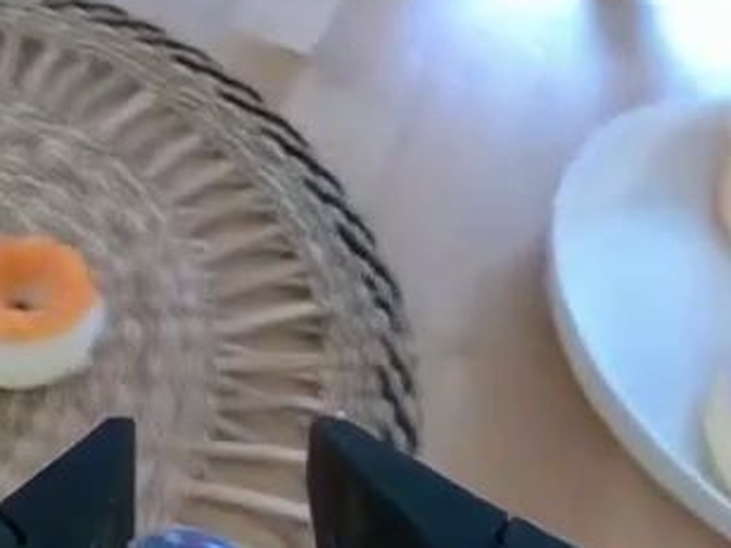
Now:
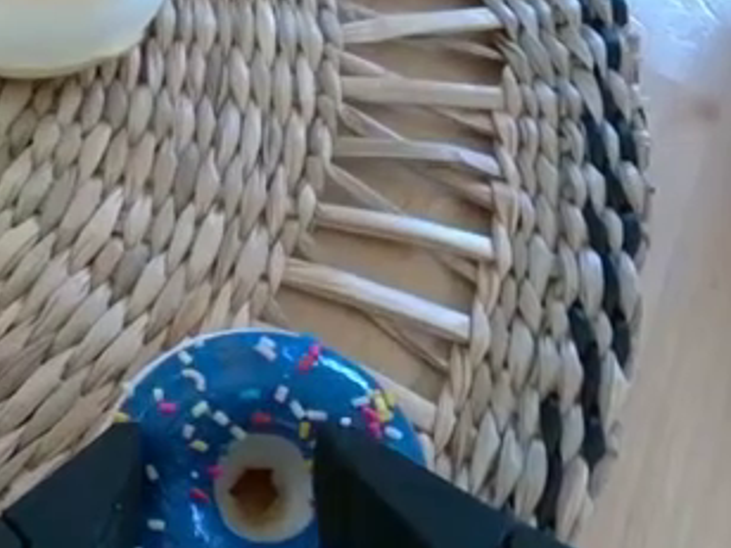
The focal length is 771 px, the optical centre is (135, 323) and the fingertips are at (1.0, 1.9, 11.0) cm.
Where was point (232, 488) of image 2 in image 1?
out of view
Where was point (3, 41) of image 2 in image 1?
[9, 372]
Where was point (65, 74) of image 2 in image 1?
[46, 384]
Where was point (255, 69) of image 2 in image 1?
[167, 361]
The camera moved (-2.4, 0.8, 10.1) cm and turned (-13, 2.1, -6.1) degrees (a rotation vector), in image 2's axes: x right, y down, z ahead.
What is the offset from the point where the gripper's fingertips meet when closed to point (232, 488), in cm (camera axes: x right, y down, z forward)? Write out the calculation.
Same point in image 1: out of view, so can't triangulate
Depth ≈ 11.5 cm
Right of the camera = (x − centre x) × depth ÷ focal length = (232 − 135) × 11.5 ÷ 771 = 1.4 cm
Down from the camera = (y − centre y) × depth ÷ focal length = (488 − 323) × 11.5 ÷ 771 = 2.5 cm
Offset = (right, down, depth) − fingertips = (1.4, 2.5, 11.5) − (1.0, 1.9, 11.0) = (0.4, 0.6, 0.5) cm
Between the fingers? yes
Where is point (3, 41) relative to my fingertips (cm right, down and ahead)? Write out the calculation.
Same point in image 1: (9, 372)
Lens distortion: small
With the camera's turn undone = (9, 372) rotated by (13, -2.1, 6.1) degrees = (-17, 180)
Disparity in y = 180 − 41 = 139 px
Pixels from centre = 180 − 323 = -143 px
Depth = (focal length × move down − pixels from centre × move ahead) ÷ disparity = (771 × 0.8 − (-143) × 10.1) ÷ 139 = (616.8 − (-1444.3)) ÷ 139 = 2061.1 ÷ 139 = 14.8 cm
Right of the camera = (x − centre x) × depth ÷ focal length = (3 − 135) × 14.8 ÷ 771 = -2.5 cm
Down from the camera = (y − centre y) × depth ÷ focal length = (41 − 323) × 14.8 ÷ 771 = -5.4 cm
Offset = (right, down, depth) − fingertips = (-2.5, -5.4, 14.8) − (1.0, 1.9, 11.0) = (-3.5, -7.3, 3.8) cm
Between the fingers? no
